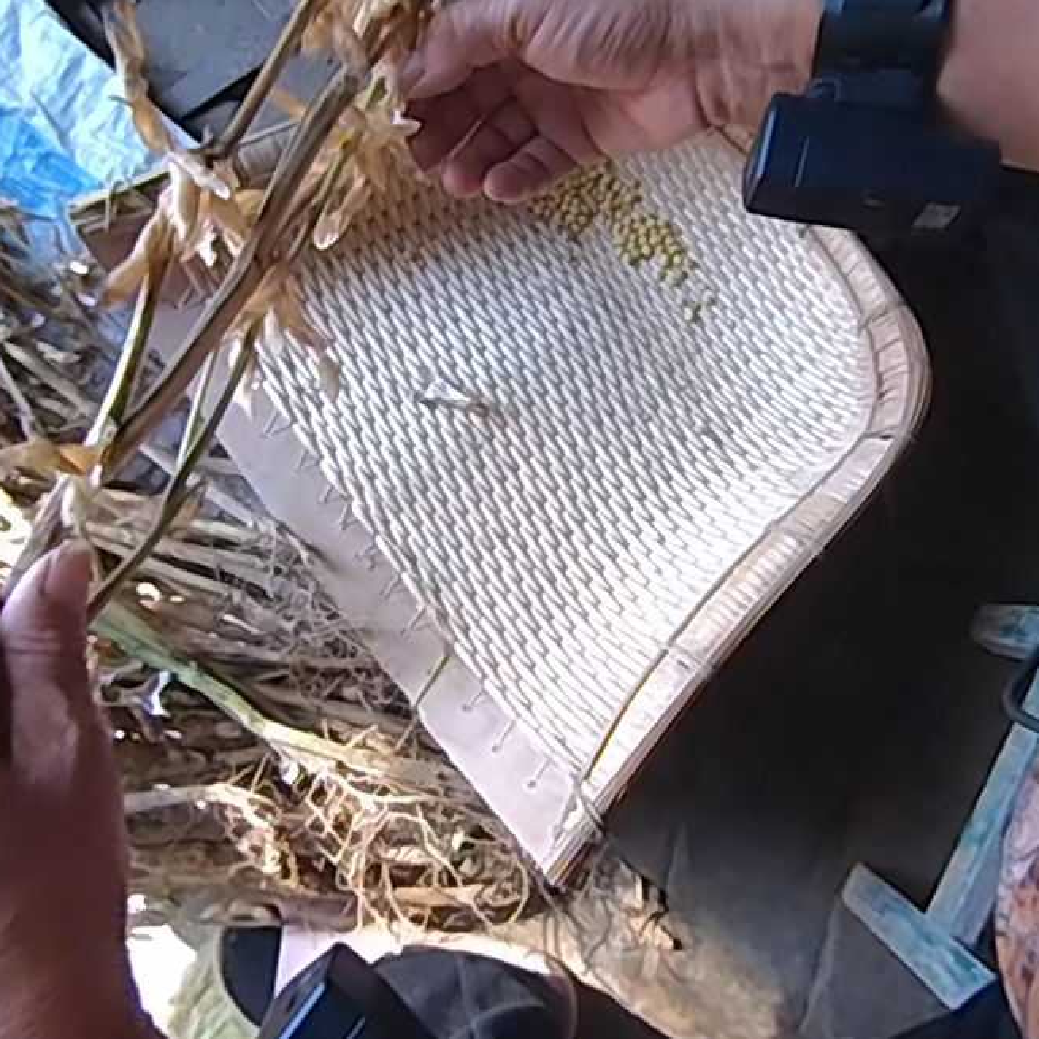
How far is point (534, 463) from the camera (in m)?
0.548
